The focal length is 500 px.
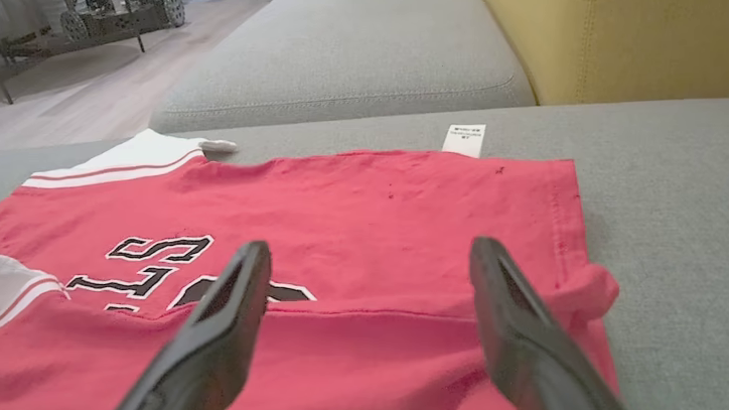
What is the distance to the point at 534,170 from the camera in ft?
0.959

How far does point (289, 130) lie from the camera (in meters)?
0.468

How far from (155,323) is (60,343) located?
0.050m

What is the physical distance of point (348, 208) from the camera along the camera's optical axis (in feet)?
1.047

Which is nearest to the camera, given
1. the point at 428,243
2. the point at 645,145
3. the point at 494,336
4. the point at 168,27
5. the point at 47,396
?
the point at 494,336

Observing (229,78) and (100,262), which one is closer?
(100,262)

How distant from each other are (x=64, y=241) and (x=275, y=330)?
0.189m

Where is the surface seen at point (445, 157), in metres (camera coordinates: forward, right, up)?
(0.333, 0.054, 0.031)

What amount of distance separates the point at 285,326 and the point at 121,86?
6.959ft

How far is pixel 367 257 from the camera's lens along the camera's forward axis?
273mm

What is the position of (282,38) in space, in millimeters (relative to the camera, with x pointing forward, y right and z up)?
(823, -135, 273)

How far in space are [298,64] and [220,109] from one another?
0.130 m

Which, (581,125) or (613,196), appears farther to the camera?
(581,125)

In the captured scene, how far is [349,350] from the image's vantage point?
0.735 ft

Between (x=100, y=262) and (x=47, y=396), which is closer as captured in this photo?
(x=47, y=396)

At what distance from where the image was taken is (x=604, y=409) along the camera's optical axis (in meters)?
0.069

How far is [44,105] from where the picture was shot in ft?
6.345

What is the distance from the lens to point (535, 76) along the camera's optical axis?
2.290 feet

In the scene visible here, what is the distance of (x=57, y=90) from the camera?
6.847 feet

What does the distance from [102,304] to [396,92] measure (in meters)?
0.468

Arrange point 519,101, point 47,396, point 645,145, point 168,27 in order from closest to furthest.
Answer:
point 47,396, point 645,145, point 519,101, point 168,27

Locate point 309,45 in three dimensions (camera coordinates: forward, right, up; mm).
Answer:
(766, -84, 243)

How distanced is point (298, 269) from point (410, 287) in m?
0.064
